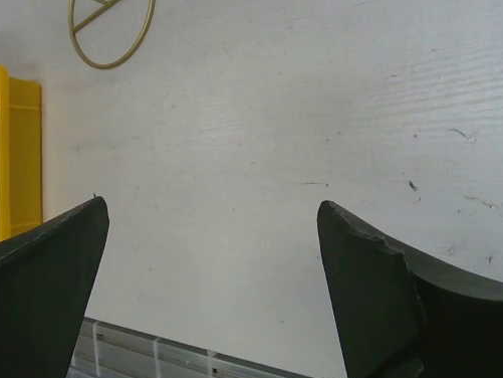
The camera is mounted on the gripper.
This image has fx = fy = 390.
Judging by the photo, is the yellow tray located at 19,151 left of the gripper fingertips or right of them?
left
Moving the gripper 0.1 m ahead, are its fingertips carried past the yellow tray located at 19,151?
no
